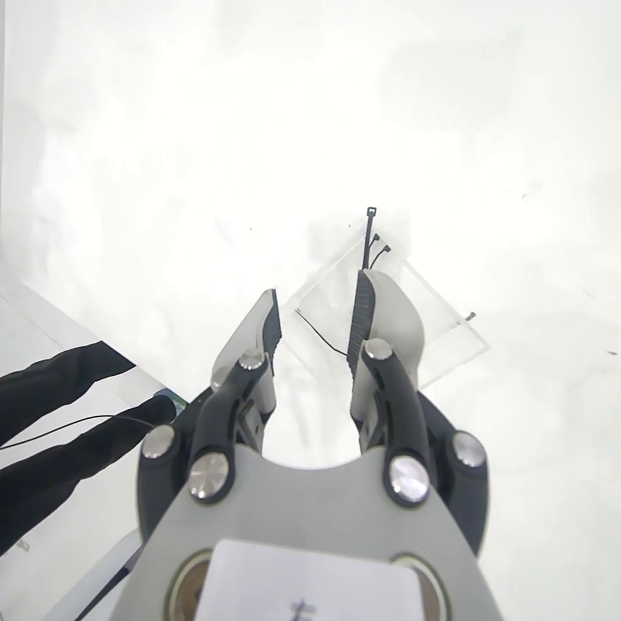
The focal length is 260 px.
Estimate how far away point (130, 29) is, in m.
0.206
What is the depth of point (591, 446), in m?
0.164
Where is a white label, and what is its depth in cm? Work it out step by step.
Pixel: (253, 581)
Edges: (206, 580), (417, 580)
Size in the image = 417 - 206 = 211 px
Actual size ≈ 3.5 cm
Depth = focal length · actual size / size in the image = 260 · 3.5 / 211 = 4.3 cm
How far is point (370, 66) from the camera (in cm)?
16.1
